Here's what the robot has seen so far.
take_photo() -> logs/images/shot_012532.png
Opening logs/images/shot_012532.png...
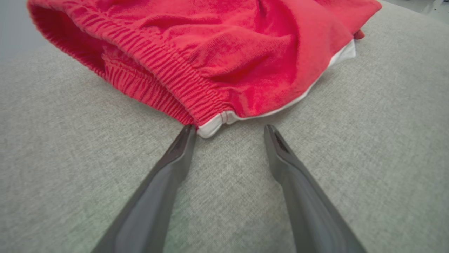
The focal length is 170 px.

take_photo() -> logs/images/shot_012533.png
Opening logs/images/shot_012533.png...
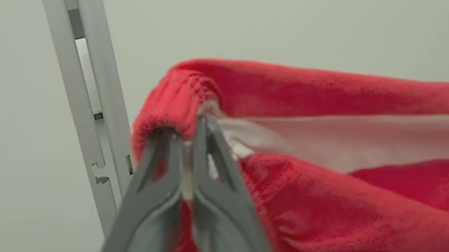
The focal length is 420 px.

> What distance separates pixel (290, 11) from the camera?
The depth is 0.788 m.
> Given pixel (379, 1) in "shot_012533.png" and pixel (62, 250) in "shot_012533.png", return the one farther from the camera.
I think pixel (379, 1) in "shot_012533.png".
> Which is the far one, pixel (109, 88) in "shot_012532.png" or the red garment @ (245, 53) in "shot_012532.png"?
Pixel (109, 88) in "shot_012532.png" lies farther out.
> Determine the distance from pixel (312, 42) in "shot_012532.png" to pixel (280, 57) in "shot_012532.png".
They're about 0.021 m apart.
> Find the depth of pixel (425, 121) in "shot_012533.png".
0.134 m or so.
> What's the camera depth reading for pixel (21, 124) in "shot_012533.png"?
I'd estimate 0.580 m.
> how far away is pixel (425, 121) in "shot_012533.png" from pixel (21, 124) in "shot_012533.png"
Approximately 0.569 m.
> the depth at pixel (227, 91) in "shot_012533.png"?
Its depth is about 0.111 m.
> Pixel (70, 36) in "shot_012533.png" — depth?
0.595 m or so.
